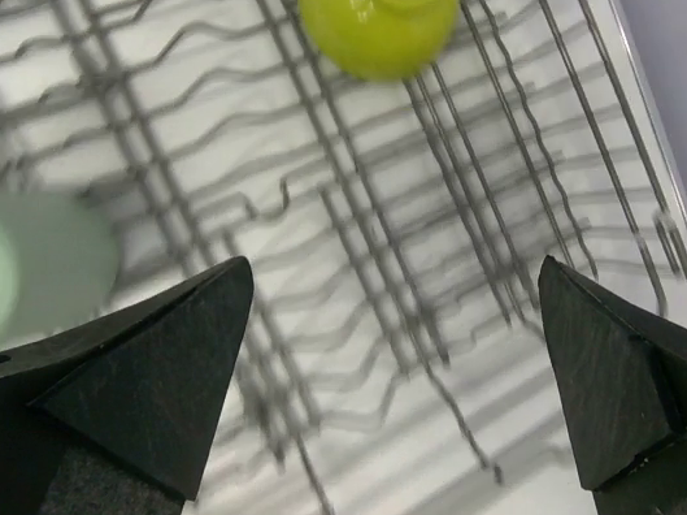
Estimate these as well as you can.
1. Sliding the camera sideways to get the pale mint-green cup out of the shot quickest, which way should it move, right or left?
right
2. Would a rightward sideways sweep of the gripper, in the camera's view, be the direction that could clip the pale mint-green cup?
no
